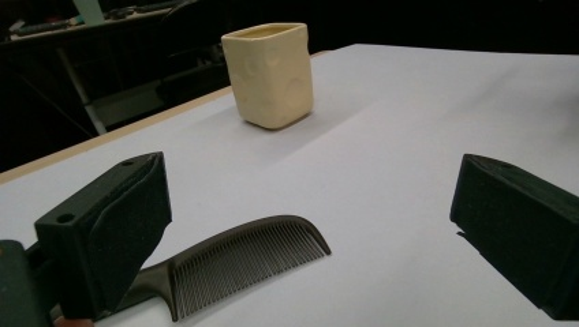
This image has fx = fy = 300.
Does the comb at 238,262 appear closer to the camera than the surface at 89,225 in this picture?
No.
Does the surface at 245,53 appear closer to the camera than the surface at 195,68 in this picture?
Yes.
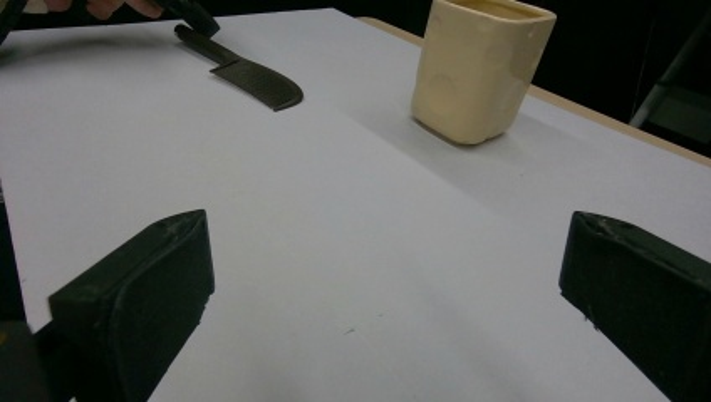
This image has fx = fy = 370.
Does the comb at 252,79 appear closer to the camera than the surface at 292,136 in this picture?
No.
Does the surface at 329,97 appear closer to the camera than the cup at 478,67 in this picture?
No.
